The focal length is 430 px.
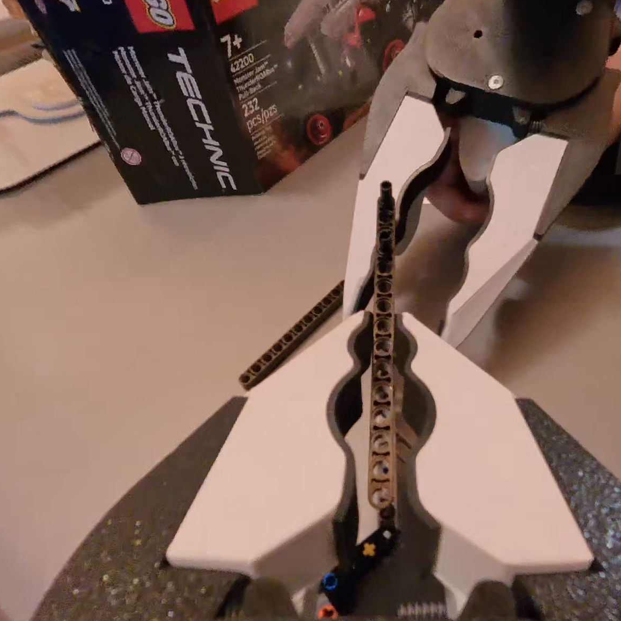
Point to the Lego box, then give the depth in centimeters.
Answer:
(213, 62), 26.8 centimeters

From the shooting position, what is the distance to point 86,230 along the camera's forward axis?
33.9 centimetres

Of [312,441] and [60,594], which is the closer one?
[60,594]

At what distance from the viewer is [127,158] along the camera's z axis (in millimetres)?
320

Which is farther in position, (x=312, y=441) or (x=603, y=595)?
(x=312, y=441)

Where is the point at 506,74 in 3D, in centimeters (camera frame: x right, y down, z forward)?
(8.1, -9.4, 17.5)

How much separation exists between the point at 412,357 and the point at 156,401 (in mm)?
174

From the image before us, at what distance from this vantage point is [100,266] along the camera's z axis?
0.313 m

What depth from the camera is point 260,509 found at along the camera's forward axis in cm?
7.0

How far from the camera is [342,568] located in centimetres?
16.0

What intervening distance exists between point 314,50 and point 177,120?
0.330 feet

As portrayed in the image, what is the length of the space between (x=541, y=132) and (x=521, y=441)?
0.144m

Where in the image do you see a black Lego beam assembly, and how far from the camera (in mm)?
[382, 272], 159 mm

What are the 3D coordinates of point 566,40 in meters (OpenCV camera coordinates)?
(0.102, -0.105, 0.168)

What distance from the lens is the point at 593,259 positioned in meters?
0.247

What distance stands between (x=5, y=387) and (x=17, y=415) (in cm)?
2.2

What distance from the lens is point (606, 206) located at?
10.70 inches

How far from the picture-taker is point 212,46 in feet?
0.859
